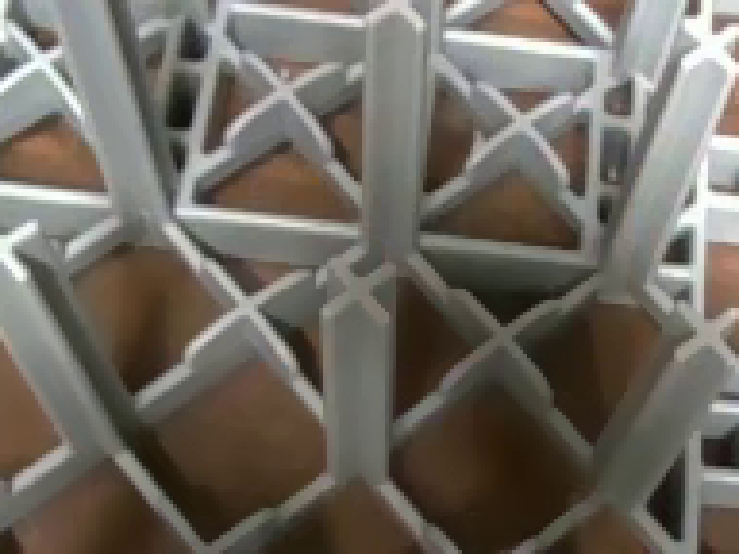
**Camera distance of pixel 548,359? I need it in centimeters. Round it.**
28 centimeters.

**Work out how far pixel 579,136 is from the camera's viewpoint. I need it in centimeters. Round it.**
30 centimeters.

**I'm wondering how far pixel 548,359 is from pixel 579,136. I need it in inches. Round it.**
2 inches.

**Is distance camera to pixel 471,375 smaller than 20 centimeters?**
Nope.

